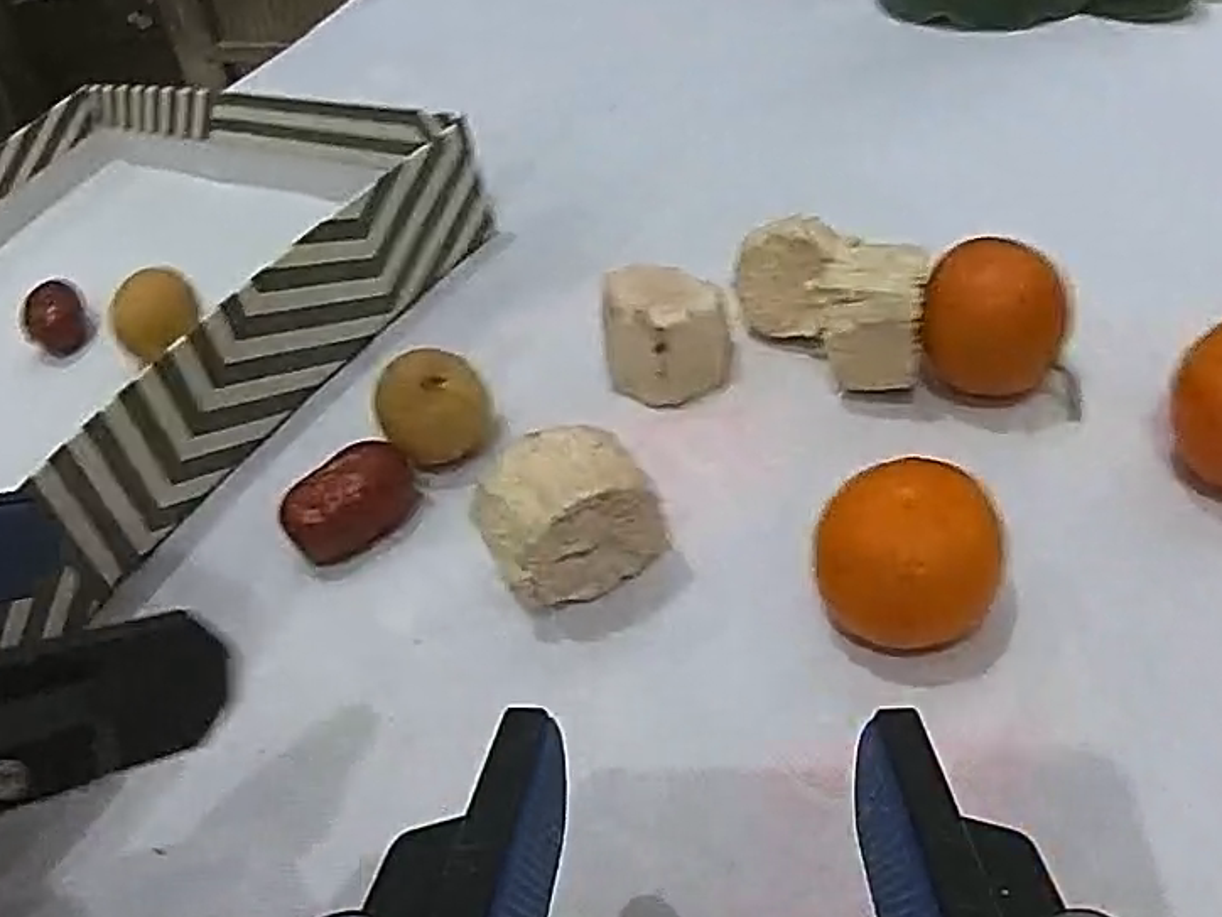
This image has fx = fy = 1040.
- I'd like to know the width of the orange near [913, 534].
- About 3.0 cm.
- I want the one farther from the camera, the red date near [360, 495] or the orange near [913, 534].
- The red date.
